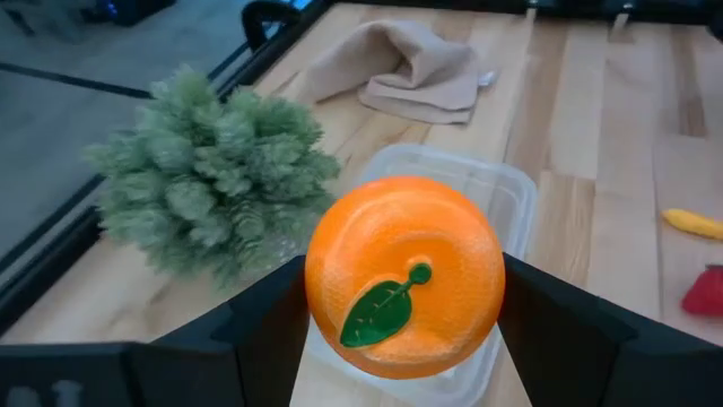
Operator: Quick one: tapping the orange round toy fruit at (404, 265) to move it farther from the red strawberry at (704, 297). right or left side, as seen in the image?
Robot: right
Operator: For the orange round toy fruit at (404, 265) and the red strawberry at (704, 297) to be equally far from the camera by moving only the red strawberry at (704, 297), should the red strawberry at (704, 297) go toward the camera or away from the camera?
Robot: toward the camera
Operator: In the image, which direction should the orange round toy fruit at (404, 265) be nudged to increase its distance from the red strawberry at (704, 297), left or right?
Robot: left
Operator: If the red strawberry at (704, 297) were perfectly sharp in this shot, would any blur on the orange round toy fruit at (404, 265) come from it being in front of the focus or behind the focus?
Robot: in front of the focus
